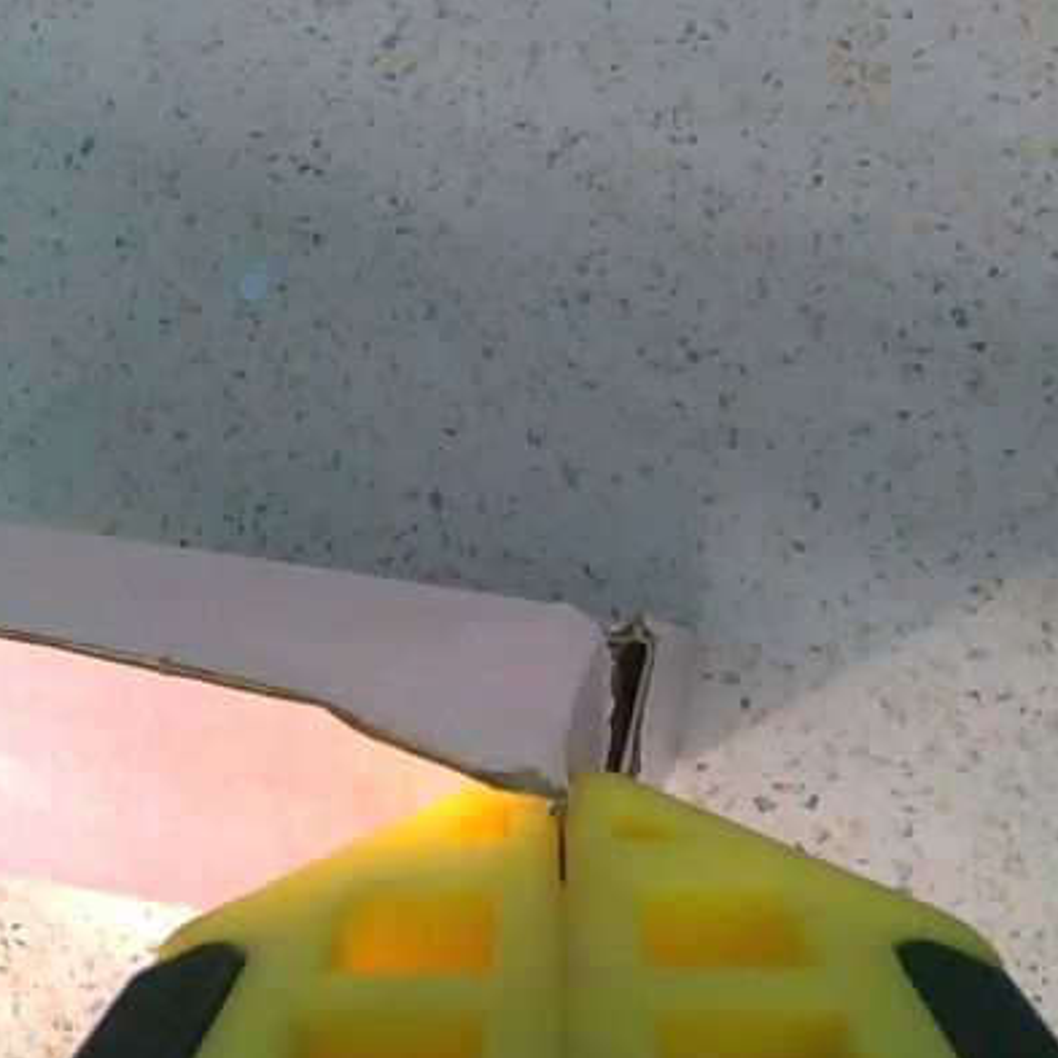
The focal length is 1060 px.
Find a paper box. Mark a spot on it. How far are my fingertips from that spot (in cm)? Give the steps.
Where the fingertips would meet: at (566, 830), depth ≈ 9.3 cm
Paper box: at (154, 722), depth ≈ 10.3 cm
Ahead = object depth - fingertip depth = 10.3 - 9.3 = 1.0 cm
Right of the fingertips ≈ -4.0 cm
Down from the fingertips ≈ -0.7 cm
Total distance = √(ahead² + right² + down²) = √(1.0² + (-4.0)² + (-0.7)²) = 4.2 cm
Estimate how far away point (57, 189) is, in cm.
27.6
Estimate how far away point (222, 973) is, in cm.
6.0
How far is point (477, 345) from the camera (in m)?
0.249
